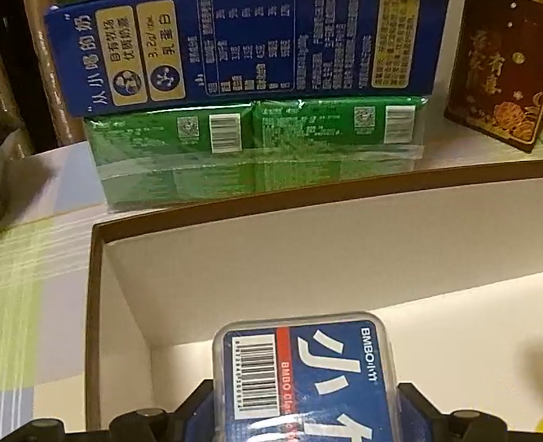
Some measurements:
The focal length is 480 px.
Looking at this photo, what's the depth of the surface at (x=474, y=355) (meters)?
0.297 m.
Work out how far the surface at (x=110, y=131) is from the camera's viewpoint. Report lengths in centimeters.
35.4 cm.
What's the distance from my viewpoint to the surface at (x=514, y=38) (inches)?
15.3 in.
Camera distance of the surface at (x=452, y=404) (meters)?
0.273 m.
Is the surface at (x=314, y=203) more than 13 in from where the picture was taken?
No.
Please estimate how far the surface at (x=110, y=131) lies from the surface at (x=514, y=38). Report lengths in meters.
0.363 m.
